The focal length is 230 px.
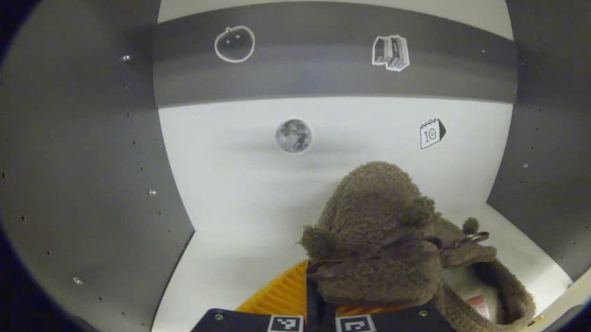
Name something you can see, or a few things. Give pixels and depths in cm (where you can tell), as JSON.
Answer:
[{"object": "fuzzy brown slipper", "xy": [374, 242]}, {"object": "apple sticker", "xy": [234, 43], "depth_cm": 18.7}, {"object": "book sticker", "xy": [391, 53], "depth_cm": 19.4}, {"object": "moon sticker", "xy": [294, 136], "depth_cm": 23.4}, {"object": "calendar sticker", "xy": [431, 133], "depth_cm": 23.8}, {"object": "cabinet floor", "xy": [229, 256], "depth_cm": 25.7}]

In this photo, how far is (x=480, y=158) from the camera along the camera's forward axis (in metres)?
0.26

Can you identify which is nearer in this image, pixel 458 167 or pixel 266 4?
pixel 266 4

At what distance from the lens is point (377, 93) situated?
0.706 feet

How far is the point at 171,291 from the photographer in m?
0.19

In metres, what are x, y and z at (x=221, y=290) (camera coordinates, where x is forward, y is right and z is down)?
(0.204, -0.084, 0.158)

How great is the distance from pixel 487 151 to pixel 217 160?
1.259 feet

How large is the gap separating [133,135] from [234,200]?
147 mm

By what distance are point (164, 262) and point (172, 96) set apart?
0.21 m

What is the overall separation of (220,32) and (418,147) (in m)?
0.27

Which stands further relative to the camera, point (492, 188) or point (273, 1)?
point (492, 188)

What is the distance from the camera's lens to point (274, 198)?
26.9cm

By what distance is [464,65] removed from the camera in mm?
196

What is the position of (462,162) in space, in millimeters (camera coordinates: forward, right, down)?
(261, 240, 0)

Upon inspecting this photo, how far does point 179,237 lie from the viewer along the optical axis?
10.05 inches

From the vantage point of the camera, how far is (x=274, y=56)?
0.640ft

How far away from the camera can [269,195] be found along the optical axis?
26.6 centimetres

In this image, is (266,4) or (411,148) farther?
(411,148)
